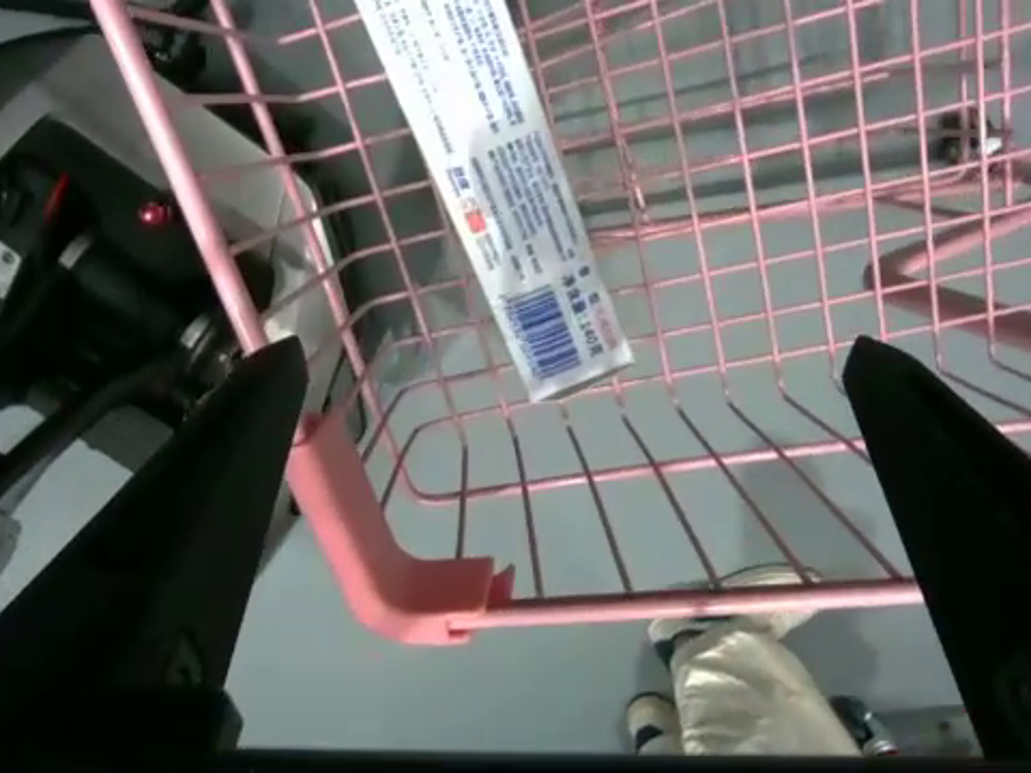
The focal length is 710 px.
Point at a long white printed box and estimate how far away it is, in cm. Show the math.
Position in the image: (486, 172)
Endpoints: (445, 204), (560, 154)
Apparent span = sqrt((560 - 445)**2 + (204 - 154)**2) = 125 px
True span ~ 4.1 cm
Distance from the camera = focal length * true span / apparent span = 710 * 4.1 / 125 = 23.3 cm
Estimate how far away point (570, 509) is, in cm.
104.1
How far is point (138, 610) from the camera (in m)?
0.073
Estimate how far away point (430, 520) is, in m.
1.058
